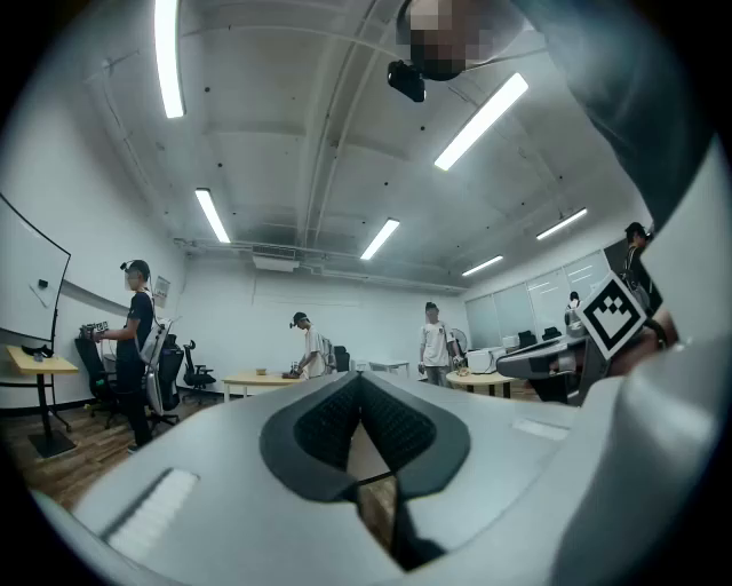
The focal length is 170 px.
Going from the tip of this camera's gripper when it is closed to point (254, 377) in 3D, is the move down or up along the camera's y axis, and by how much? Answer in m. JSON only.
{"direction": "down", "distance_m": 1.104}

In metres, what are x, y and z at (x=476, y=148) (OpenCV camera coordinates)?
(1.769, -2.206, 1.920)

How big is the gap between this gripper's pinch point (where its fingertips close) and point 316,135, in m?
2.520

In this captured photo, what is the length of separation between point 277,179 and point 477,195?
373.0 centimetres

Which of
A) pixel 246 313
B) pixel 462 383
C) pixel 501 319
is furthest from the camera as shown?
pixel 501 319

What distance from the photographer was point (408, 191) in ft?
9.398

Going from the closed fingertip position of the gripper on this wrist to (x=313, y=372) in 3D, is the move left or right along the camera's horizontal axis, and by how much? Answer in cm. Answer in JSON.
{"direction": "left", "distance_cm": 66.9}

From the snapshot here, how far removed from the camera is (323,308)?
13.543 feet

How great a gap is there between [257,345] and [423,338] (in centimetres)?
337.5

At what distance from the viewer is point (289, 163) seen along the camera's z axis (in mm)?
2055

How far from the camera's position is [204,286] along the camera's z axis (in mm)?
3196

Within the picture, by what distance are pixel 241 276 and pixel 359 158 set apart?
140.48 inches

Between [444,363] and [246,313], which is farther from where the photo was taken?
[246,313]

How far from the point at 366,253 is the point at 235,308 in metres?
3.172

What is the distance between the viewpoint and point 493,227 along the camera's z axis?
3.791 metres

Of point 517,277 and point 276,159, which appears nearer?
point 276,159

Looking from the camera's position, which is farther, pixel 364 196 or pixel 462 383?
pixel 364 196

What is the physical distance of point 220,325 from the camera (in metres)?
3.142

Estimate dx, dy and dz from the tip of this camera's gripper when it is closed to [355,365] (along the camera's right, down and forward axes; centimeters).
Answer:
(-17.1, 167.2, 362.4)

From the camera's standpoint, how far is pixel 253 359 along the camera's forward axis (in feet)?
10.565

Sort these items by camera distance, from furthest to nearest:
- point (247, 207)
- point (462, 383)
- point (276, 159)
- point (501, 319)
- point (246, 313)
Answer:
point (501, 319) > point (246, 313) > point (247, 207) > point (276, 159) > point (462, 383)

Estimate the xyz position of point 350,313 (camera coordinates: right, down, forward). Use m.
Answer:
(-0.300, 0.584, 4.342)

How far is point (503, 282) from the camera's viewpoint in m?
4.412

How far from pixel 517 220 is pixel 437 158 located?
3.827 metres

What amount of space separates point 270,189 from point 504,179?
168.17 inches

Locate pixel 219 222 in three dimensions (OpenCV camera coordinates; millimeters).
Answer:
(-2145, -1014, 2042)

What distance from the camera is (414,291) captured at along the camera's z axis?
17.388ft
